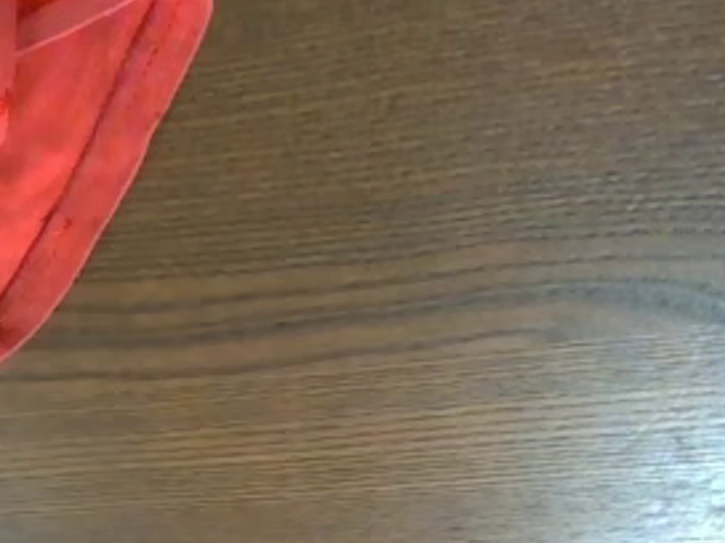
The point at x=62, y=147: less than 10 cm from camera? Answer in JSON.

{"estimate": false}

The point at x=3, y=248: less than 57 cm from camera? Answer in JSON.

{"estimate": true}

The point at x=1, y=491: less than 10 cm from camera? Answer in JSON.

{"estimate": false}

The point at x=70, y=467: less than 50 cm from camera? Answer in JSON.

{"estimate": true}

